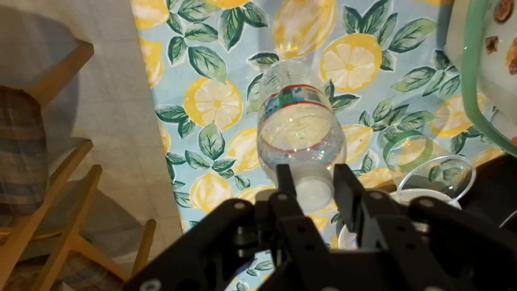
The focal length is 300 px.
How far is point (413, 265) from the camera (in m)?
0.079
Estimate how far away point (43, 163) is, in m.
0.807
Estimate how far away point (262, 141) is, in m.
0.207
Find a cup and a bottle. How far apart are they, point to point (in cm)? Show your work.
Cup: pixel (440, 178), depth ~ 51.0 cm
Bottle: pixel (300, 136), depth ~ 19.2 cm
Difference across the image ~ 29.0 cm
Depth difference = 51.0 - 19.2 = 31.8 cm
Distance = sqrt(difference across the image**2 + depth difference**2) = sqrt(29.0**2 + 31.8**2) = 43.0 cm
